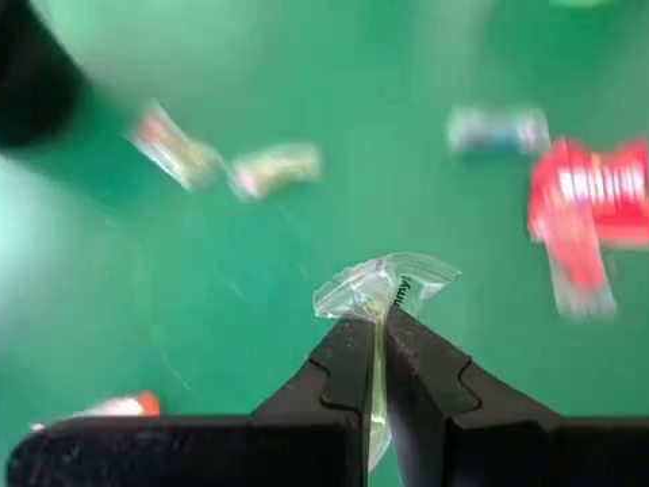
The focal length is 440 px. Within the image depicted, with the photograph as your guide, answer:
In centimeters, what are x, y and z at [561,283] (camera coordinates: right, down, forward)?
(16.0, 2.7, 29.0)

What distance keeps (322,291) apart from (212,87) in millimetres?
206

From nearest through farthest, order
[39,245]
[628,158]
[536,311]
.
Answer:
[536,311], [628,158], [39,245]

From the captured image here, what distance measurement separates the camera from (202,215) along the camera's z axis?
1.130 feet

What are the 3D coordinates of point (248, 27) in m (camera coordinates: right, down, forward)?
(-0.069, -0.195, 0.398)

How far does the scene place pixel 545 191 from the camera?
30.3cm

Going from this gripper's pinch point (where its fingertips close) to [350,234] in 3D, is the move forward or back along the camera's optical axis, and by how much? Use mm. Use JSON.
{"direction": "forward", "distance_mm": 215}

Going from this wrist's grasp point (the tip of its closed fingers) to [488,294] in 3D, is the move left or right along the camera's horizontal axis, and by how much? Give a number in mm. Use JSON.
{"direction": "right", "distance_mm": 100}

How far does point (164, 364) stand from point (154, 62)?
10.50 inches

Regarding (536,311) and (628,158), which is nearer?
(536,311)

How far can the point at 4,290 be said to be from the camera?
0.35 metres

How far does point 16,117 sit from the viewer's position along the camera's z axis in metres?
0.35

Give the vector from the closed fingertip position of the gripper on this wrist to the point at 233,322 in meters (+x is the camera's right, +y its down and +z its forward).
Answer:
(-0.078, 0.036, 0.206)

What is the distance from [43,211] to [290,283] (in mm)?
219

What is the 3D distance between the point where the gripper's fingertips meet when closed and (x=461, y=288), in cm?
20.9

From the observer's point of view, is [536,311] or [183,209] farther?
[183,209]

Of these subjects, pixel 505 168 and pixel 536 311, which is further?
pixel 505 168

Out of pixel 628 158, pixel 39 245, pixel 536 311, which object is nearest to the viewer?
pixel 536 311

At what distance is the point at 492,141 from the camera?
331mm

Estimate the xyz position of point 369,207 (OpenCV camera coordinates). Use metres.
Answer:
(0.034, -0.027, 0.328)

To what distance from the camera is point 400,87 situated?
1.173 feet

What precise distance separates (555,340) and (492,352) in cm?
4.1

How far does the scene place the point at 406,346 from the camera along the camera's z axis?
80 millimetres

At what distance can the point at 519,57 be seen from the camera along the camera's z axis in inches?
13.86

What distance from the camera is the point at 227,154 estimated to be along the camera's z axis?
0.36 m

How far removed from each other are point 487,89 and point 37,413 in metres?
0.41

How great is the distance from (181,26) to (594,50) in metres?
0.36
